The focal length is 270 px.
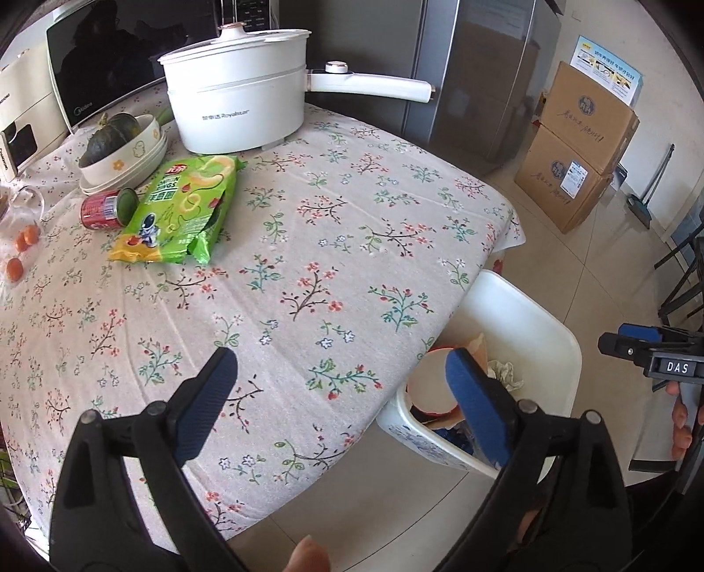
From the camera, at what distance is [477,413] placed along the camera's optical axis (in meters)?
0.076

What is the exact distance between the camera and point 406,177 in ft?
1.104

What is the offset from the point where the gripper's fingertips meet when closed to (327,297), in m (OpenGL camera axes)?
(-0.011, 0.018, -0.098)

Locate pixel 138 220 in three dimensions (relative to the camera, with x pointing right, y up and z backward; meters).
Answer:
(-0.248, 0.069, -0.261)

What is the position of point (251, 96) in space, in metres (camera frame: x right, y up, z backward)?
(-0.115, 0.232, -0.278)

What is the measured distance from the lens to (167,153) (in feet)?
1.194

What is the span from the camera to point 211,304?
21.8cm

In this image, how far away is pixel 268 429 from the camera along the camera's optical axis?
6.45 inches

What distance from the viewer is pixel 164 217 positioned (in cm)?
26.1

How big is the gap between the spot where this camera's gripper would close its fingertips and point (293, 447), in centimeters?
9.3

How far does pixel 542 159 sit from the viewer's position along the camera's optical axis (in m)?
0.753

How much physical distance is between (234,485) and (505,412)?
178mm

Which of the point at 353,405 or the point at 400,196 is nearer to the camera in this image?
the point at 353,405

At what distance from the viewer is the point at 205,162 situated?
302 millimetres

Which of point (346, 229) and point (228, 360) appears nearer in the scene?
point (228, 360)

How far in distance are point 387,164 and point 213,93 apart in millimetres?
256

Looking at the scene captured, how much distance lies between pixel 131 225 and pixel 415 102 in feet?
1.733

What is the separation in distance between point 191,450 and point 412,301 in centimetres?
20.2

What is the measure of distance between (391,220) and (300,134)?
236 millimetres

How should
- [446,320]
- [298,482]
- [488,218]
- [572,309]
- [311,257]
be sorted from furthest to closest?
1. [572,309]
2. [488,218]
3. [311,257]
4. [446,320]
5. [298,482]

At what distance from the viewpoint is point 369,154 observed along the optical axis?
368mm

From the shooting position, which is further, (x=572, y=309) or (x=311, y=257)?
(x=572, y=309)

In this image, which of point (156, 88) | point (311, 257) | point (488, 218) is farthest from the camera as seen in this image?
point (156, 88)

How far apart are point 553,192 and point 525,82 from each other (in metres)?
0.435

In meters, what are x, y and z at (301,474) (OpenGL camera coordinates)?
(-0.028, -0.139, -0.153)

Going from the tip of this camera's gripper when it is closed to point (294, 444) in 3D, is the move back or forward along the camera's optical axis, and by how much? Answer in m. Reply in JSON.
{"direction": "forward", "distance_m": 0.029}

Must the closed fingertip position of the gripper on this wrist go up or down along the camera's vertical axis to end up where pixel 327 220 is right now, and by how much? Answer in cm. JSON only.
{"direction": "up", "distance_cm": 9.5}
